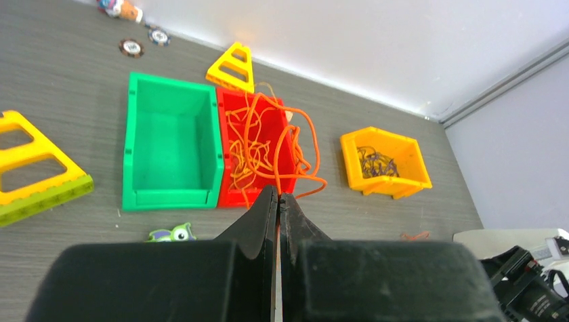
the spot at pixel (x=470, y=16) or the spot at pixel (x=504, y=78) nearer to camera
spot at pixel (x=470, y=16)
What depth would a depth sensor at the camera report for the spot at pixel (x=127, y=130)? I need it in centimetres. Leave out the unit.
36
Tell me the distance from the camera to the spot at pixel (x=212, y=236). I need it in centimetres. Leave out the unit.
43
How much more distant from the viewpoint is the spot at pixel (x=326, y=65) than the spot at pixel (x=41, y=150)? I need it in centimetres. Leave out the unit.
35
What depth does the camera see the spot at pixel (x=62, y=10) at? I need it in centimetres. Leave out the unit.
48
